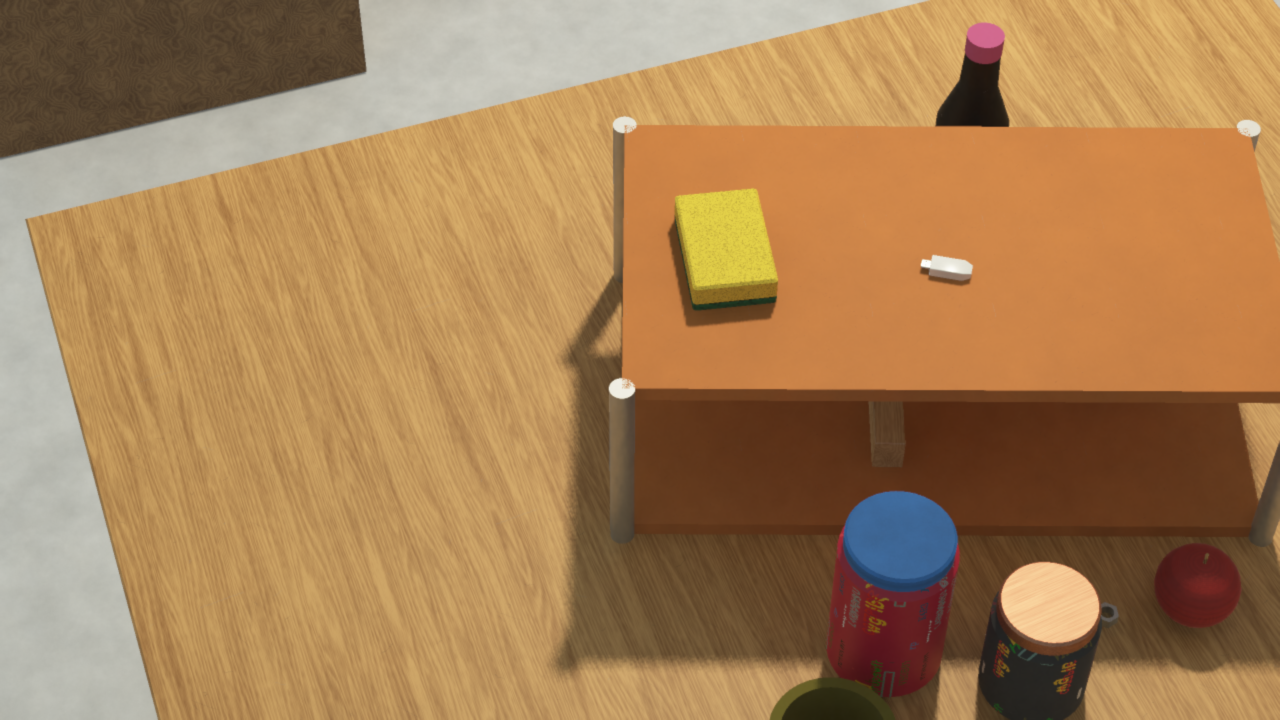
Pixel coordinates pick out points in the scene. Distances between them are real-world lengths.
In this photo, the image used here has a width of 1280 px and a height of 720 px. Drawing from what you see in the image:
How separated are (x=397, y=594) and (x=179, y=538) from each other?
0.181 meters

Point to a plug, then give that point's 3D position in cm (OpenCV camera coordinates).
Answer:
(948,268), at (23.2, -6.9, 179.3)

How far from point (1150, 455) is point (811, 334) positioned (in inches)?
12.80

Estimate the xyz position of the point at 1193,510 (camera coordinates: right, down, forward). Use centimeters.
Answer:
(43.2, 11.7, 186.3)

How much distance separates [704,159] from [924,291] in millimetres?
214

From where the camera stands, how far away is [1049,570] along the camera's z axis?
67.35 inches

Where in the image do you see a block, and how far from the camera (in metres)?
(887, 433), 1.872 metres

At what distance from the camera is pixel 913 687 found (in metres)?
1.757

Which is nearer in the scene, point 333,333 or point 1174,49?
point 333,333

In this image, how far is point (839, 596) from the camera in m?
1.709

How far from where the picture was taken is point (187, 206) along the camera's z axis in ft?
6.855

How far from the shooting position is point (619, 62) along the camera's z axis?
3213 mm

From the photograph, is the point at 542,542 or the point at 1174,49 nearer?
the point at 542,542

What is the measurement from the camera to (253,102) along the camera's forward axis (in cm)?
315.9

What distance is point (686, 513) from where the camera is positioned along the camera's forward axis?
1.859 meters

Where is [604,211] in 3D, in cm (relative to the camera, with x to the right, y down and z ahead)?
(-3.1, -13.0, 208.8)

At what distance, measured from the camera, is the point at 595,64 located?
3210 millimetres

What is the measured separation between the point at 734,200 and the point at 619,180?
0.156 metres
